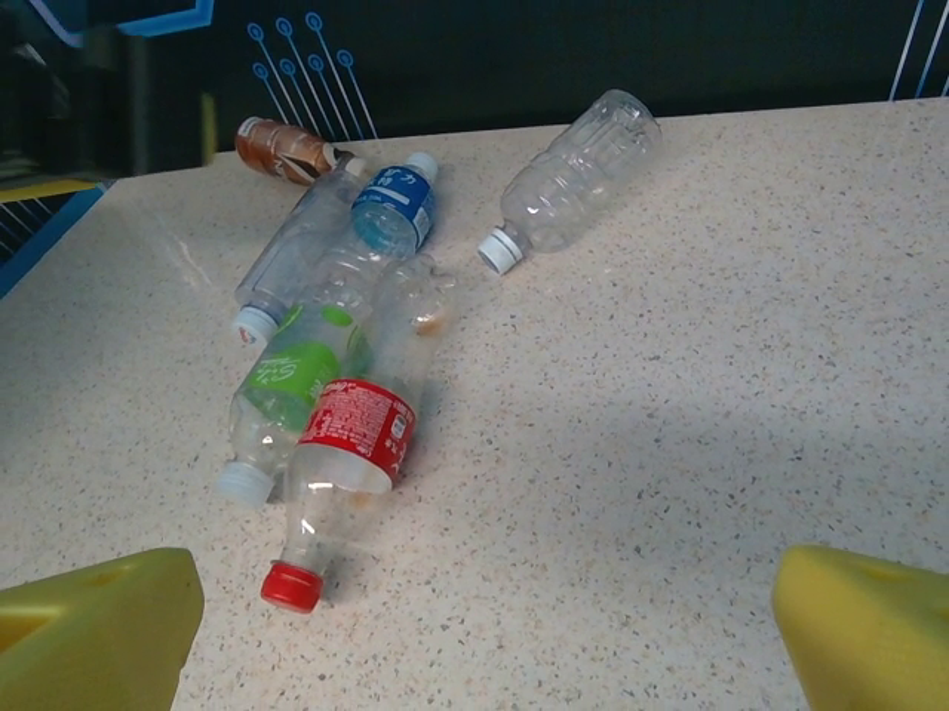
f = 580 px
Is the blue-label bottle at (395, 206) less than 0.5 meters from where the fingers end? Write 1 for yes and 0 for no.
1

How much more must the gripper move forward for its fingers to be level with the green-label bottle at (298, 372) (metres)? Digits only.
0.262

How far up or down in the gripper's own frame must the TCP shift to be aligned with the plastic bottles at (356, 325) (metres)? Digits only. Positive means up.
-0.085

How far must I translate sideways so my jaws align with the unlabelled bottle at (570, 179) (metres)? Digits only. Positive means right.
+0.066

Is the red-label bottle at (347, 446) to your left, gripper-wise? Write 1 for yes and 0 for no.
1

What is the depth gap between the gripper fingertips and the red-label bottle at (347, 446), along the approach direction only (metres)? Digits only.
0.201

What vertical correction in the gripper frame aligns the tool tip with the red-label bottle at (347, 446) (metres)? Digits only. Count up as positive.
-0.114

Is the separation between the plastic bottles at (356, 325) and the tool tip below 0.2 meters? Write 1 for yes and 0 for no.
0

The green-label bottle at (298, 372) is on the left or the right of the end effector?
left

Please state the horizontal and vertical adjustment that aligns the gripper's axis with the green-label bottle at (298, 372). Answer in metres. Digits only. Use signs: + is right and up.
[-0.117, -0.099]

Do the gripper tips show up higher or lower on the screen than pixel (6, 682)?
higher

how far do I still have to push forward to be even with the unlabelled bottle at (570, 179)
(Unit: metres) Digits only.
0.378

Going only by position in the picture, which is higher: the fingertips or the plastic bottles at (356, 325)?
the plastic bottles at (356, 325)

